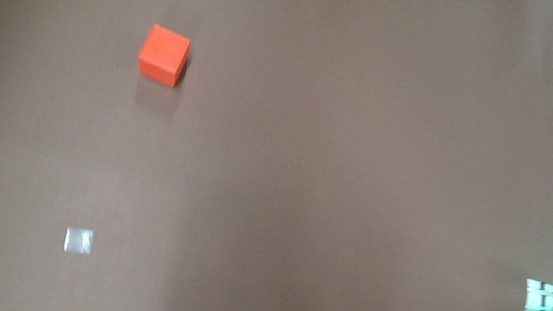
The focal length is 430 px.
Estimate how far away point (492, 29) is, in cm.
72.3
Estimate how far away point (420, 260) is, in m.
0.609
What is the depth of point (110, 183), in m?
0.527
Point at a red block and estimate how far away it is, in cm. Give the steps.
Position in the image: (165, 49)
Edge pixels: (153, 79), (174, 32)
Apparent size = √((174 − 153)² + (79 − 32)²) = 51 px
Real size ≈ 6.6 cm
Depth = focal length × real size ÷ apparent size = 430 × 6.6 ÷ 51 = 55.6 cm
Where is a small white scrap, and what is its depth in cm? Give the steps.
Position in the image: (79, 238)
Edge pixels: (65, 239), (92, 242)
Apparent size = √((92 − 65)² + (242 − 239)²) = 27 px
Real size ≈ 3.0 cm
Depth = focal length × real size ÷ apparent size = 430 × 3.0 ÷ 27 = 47.8 cm
